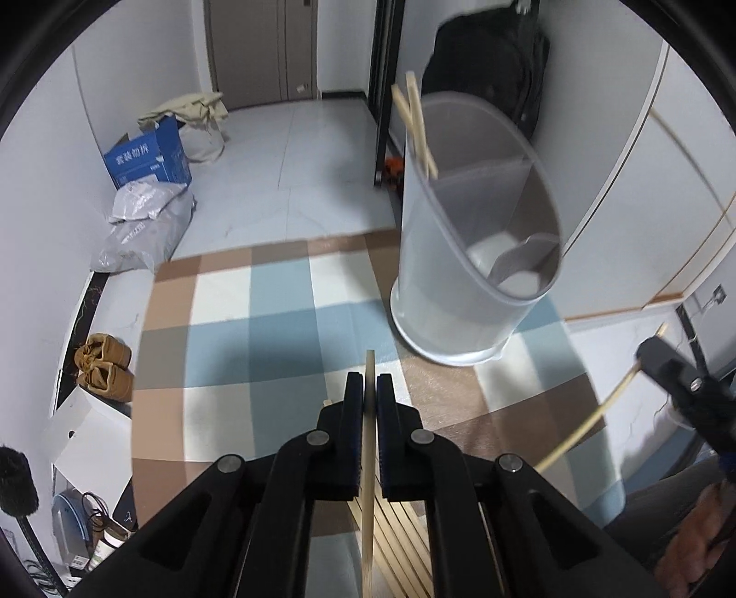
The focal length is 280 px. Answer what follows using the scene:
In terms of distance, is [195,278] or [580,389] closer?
[580,389]

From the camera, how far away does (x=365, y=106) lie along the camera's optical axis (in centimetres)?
170.7

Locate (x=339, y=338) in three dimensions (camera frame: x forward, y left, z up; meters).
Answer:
(0.260, 0.025, -0.022)

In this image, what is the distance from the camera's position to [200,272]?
0.289m

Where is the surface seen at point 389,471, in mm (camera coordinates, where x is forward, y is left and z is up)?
(69, -6, -43)

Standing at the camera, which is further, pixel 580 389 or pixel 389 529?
pixel 580 389

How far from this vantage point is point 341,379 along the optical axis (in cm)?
23.9

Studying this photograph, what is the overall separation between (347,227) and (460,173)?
0.814m

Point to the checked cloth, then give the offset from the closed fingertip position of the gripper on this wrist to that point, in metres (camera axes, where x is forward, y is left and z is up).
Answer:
[276,322], offset (0.133, 0.087, 0.026)

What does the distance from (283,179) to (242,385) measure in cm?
111.8

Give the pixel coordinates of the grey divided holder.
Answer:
[479,258]

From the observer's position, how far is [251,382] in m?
0.230

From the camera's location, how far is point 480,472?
6.7 cm

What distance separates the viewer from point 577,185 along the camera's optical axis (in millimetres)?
294

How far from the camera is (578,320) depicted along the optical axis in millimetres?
714

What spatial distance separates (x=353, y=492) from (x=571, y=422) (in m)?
0.270

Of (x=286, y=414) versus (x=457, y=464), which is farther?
(x=286, y=414)

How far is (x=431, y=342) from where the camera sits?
0.225 m

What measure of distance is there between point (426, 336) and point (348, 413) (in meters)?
0.142
